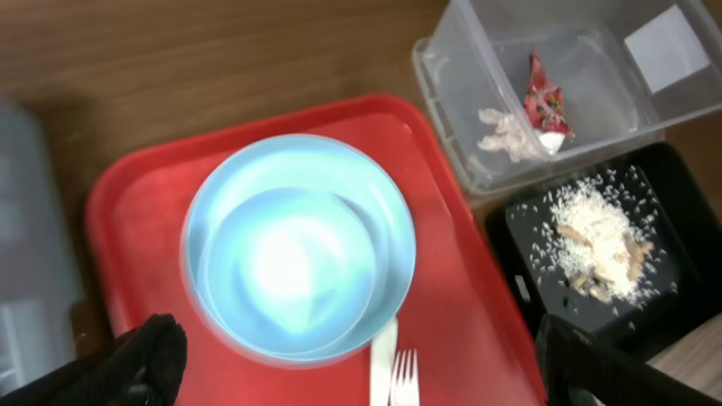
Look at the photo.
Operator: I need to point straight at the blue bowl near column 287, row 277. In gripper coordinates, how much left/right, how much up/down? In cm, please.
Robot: left by 6.0, then down by 11.2
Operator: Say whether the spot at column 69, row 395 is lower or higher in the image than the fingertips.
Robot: Lower
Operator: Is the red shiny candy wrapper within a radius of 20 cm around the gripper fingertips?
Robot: No
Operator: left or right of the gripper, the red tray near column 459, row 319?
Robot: right
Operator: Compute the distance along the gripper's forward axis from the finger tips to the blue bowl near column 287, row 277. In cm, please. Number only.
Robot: 17.0
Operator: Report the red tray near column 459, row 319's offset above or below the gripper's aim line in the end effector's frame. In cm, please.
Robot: down by 16.5
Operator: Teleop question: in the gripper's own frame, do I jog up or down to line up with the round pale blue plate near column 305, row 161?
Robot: down
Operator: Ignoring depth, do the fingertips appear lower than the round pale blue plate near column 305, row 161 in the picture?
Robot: Yes
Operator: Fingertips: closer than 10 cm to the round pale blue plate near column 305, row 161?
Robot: No
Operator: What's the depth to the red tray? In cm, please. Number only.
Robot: 32.8
